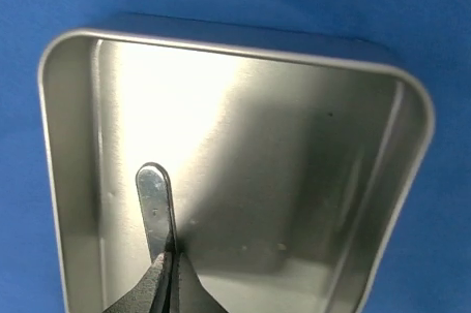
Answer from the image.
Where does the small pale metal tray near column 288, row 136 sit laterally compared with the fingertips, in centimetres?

right 3.3cm

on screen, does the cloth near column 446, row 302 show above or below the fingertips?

below

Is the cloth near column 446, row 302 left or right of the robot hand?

right

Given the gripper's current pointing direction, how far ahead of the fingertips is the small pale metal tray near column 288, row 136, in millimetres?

10mm

